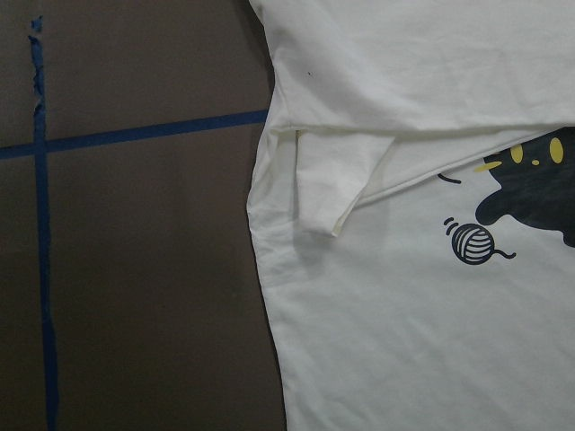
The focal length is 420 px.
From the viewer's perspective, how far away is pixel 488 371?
0.295 metres

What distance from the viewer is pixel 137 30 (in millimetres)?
344

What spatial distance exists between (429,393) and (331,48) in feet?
0.891

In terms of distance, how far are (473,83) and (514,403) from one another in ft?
0.781

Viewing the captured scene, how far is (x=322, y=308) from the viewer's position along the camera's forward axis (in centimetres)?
30.6

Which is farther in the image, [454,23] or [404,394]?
[454,23]

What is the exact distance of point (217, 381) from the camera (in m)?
0.300

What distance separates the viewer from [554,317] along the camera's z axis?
0.298 meters

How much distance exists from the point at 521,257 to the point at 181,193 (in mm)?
258

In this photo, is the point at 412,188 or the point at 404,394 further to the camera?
the point at 412,188

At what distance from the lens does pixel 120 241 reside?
12.52 inches

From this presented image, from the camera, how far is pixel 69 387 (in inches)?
11.89

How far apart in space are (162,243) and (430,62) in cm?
25.3

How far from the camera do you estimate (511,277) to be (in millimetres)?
304

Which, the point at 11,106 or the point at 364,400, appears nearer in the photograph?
the point at 364,400

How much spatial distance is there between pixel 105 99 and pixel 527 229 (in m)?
0.341

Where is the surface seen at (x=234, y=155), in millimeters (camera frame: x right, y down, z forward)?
(-42, -49, 326)

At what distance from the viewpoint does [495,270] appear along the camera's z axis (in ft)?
1.002

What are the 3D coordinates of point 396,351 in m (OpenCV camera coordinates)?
(0.078, 0.096, 0.300)

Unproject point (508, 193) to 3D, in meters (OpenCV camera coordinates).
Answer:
(0.165, -0.018, 0.313)

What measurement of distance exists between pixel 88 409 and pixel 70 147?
0.198 metres
